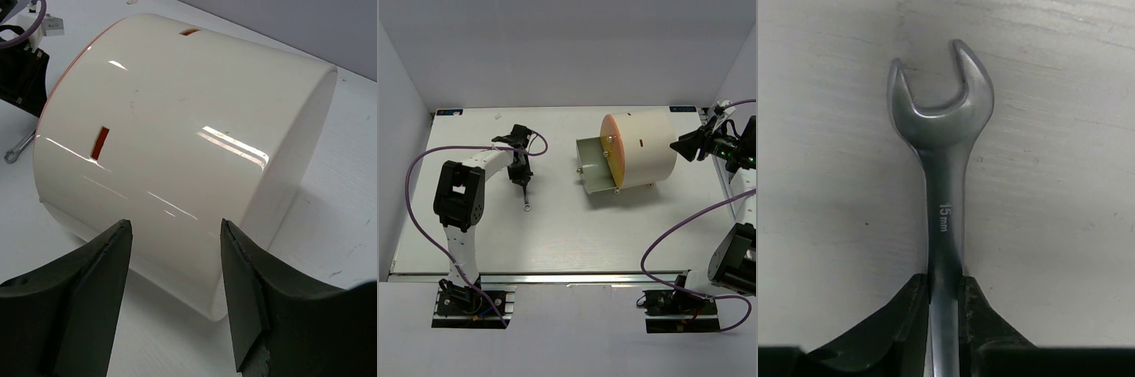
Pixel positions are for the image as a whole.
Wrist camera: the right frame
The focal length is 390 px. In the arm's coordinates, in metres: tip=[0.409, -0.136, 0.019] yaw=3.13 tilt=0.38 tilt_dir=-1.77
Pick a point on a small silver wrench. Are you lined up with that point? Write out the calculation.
Small silver wrench: at (941, 147)
Where the gripper would land: (944, 283)
Gap right in the image ≈ -0.001 m
Gap up in the image ≈ 0.054 m
Image right, in the arm's axes = (cos(yaw), sin(yaw)) = (cos(3.13), sin(3.13)) = (-1.000, 0.012)
Image up, in the arm's axes = (-sin(yaw), cos(yaw)) = (-0.012, -1.000)
Move = gap right × image right + gap up × image up = -0.001 × (-1.000, 0.012) + 0.054 × (-0.012, -1.000) = (0.000, -0.054) m
New position = tip + move = (0.409, -0.136) + (0.000, -0.054) = (0.409, -0.190) m
Distance to move = √(0.000² + (-0.054)²) = 0.054 m
Lined up (within 0.02 m)? 0.054 ≥ 0.02, so no
